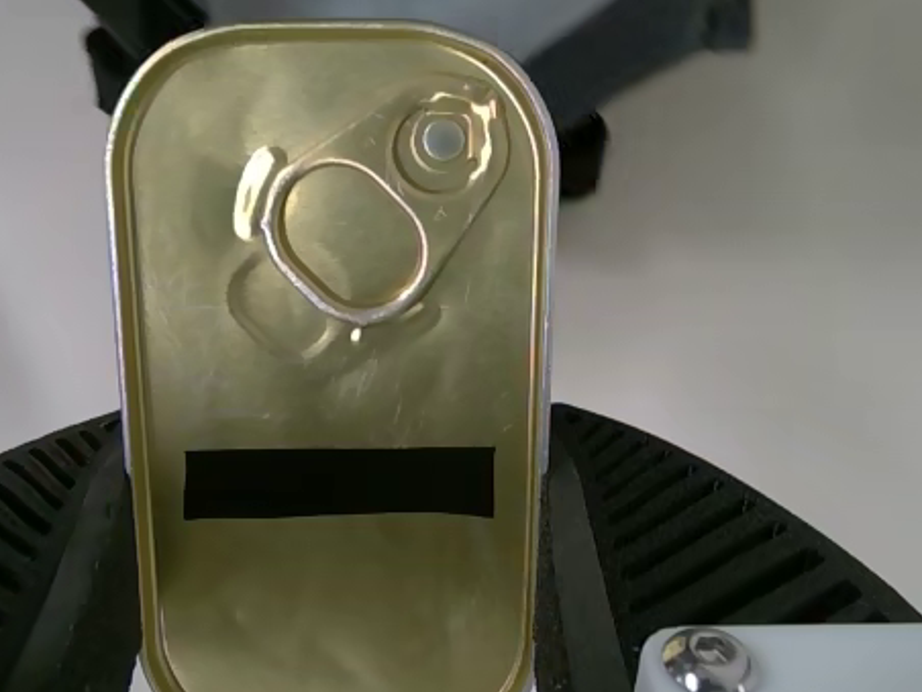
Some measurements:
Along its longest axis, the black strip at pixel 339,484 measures 0.039 m.
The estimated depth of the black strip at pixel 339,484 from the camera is 0.101 m.
